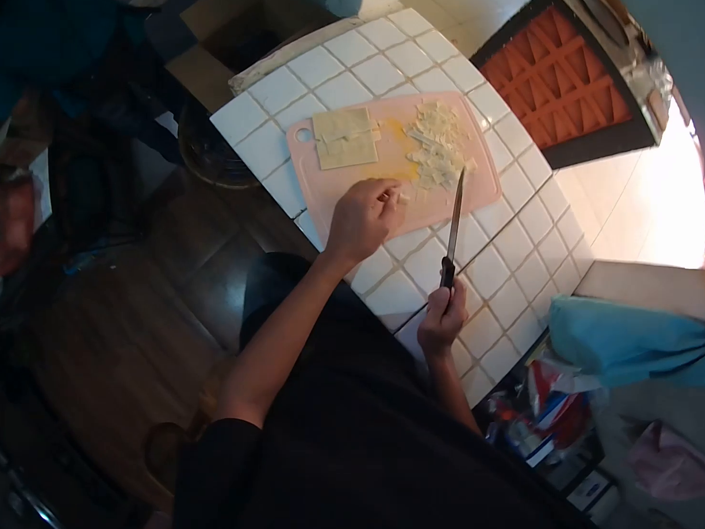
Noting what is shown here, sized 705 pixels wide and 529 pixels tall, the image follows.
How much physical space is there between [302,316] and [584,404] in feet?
3.301

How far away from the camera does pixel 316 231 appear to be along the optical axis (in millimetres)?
463

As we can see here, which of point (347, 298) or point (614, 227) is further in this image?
point (614, 227)

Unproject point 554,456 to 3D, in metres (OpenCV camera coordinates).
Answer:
(0.746, 0.722, 0.731)

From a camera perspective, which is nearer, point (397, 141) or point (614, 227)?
point (397, 141)

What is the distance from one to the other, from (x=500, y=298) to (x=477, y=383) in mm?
176

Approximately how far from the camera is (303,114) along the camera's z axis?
1.479ft

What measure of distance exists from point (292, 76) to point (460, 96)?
32.1 cm

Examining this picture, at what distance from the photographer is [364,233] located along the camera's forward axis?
0.394 metres

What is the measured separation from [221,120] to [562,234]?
0.727 m

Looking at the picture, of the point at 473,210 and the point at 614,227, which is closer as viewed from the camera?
the point at 473,210

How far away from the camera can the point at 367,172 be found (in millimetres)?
463

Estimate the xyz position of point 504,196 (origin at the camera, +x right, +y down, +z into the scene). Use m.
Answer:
(0.291, -0.133, 0.505)

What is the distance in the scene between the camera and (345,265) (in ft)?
1.306

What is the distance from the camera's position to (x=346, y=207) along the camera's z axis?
40.9cm

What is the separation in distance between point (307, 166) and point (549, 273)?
1.736 ft

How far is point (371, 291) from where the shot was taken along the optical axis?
0.485 metres

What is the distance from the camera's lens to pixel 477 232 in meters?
0.500

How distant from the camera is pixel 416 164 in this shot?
472mm

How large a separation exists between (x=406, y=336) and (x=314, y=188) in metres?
0.289

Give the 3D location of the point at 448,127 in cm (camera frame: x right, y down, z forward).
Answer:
(17.0, -25.1, 47.5)
